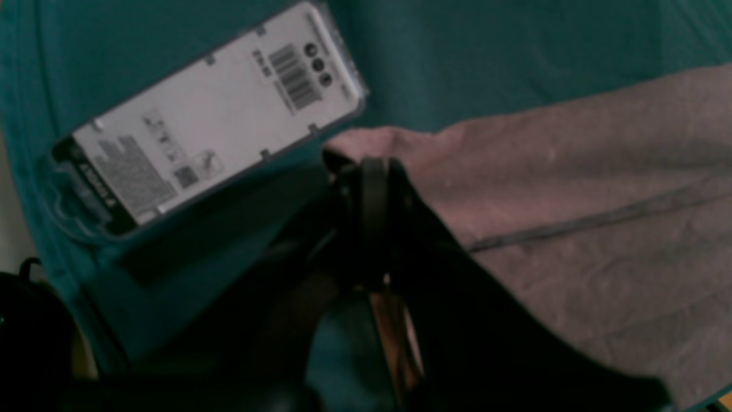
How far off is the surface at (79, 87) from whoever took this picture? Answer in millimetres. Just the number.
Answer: 141
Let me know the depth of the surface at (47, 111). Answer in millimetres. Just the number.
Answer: 142
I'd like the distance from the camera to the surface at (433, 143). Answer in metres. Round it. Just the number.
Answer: 0.14
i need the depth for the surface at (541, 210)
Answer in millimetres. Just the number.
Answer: 143
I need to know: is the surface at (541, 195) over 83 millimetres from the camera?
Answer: yes
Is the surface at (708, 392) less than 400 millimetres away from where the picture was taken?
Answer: yes
